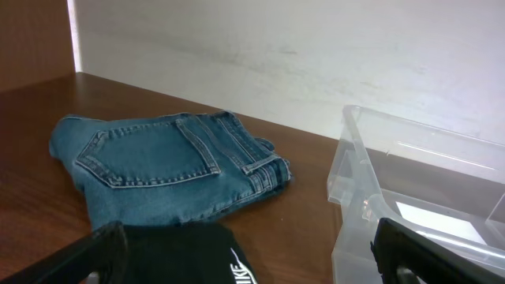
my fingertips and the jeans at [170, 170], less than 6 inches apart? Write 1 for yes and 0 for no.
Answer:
0
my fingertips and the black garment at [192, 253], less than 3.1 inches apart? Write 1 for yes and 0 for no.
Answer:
0
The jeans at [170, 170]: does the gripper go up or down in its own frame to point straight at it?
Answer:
down
